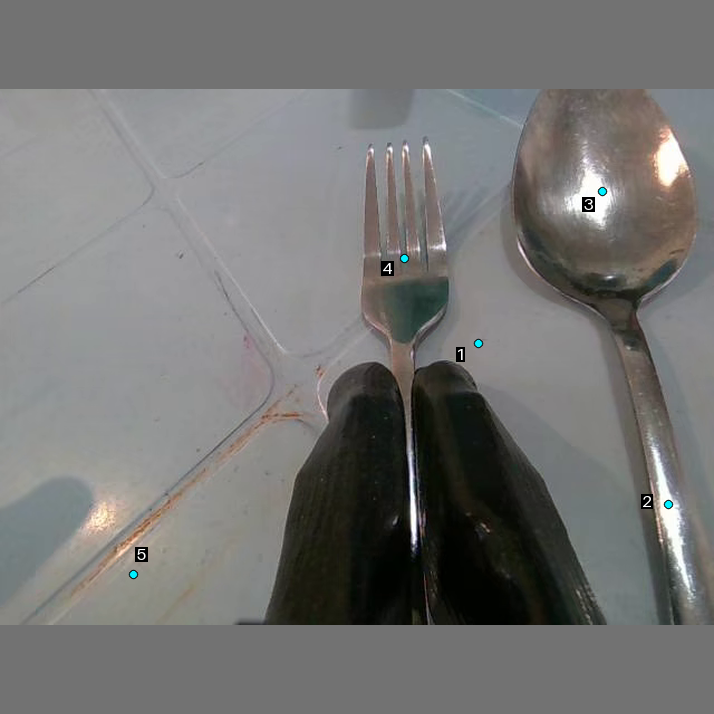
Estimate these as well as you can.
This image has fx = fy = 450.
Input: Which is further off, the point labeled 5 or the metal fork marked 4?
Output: the metal fork marked 4
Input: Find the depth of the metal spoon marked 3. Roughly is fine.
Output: 11 centimetres
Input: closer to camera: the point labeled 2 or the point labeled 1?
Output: the point labeled 2
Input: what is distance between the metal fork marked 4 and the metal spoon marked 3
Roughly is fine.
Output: 5 centimetres
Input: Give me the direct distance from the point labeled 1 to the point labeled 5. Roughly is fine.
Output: 9 centimetres
